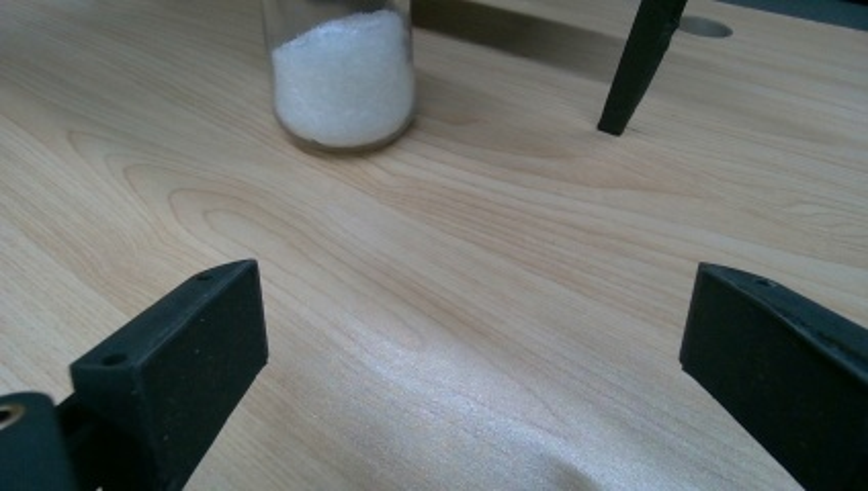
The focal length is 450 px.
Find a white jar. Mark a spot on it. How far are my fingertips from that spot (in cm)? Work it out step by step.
Where the fingertips would meet: at (468, 271), depth ≈ 11.2 cm
White jar: at (340, 78), depth ≈ 16.0 cm
Forward = object depth - fingertip depth = 16.0 - 11.2 = 4.8 cm
Right of the fingertips ≈ -4.2 cm
Down from the fingertips ≈ -6.6 cm
Straight-line distance = sqrt(forward^2 + right^2 + down^2) = sqrt(4.8^2 + (-4.2)^2 + (-6.6)^2) = 9.2 cm
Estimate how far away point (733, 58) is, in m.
0.285
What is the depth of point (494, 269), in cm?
14.7
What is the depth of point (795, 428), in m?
0.065
